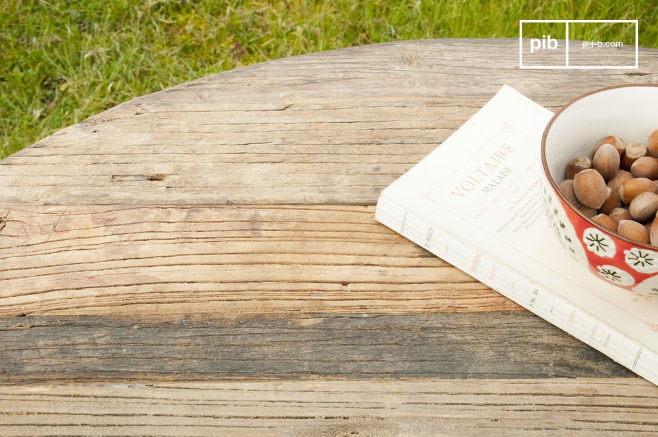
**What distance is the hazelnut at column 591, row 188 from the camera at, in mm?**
I'd estimate 584 millimetres.

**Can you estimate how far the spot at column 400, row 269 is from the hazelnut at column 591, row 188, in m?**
I get 0.124 metres.

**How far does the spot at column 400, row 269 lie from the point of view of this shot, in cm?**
63.2 centimetres, roughly.

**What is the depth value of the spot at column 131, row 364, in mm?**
592 millimetres.

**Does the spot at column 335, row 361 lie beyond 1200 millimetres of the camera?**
No.

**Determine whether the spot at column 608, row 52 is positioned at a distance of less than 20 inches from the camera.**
No.

